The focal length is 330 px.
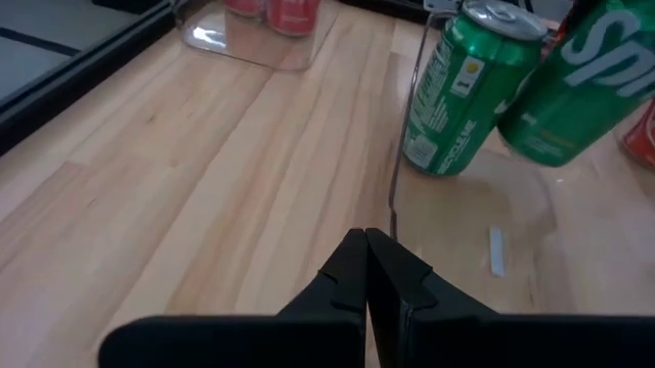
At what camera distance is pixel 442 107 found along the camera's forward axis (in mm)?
238

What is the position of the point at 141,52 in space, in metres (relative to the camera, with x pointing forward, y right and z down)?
(0.335, -0.192, -0.138)

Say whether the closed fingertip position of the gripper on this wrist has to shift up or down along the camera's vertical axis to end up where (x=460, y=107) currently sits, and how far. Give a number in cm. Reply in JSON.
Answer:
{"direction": "up", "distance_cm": 7.5}

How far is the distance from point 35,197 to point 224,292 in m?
0.141

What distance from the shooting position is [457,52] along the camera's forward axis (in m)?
0.210

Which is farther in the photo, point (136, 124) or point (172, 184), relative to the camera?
point (136, 124)

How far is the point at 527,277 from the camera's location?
0.776 feet

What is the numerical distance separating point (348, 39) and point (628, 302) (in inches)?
15.27

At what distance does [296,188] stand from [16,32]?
7.431ft

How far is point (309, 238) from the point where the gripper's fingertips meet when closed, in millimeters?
122

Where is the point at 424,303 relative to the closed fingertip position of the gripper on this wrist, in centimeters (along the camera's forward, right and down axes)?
(-4.9, 0.7, 0.2)

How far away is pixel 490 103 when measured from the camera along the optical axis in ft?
0.731

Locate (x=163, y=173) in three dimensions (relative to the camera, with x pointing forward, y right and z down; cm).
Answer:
(24.2, -12.2, -1.1)

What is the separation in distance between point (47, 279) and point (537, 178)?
38.1 cm

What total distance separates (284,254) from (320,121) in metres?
0.144

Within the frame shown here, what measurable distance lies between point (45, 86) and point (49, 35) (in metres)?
2.044

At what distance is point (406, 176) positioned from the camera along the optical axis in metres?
0.283

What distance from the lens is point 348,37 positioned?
1.419ft

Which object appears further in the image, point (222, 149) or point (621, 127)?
point (621, 127)

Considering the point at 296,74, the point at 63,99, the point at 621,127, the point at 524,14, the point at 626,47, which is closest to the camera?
the point at 626,47

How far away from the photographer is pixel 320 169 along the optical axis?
272 mm

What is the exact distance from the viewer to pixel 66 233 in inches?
7.86

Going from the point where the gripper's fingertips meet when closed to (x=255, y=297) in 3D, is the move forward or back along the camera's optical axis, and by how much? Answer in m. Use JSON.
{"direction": "forward", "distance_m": 0.085}

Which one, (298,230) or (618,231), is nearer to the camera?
(298,230)

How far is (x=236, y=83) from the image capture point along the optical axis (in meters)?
0.328

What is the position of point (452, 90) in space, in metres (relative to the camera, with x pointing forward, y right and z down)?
(0.225, 0.084, -0.066)

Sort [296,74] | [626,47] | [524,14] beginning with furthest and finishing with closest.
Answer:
[296,74], [524,14], [626,47]
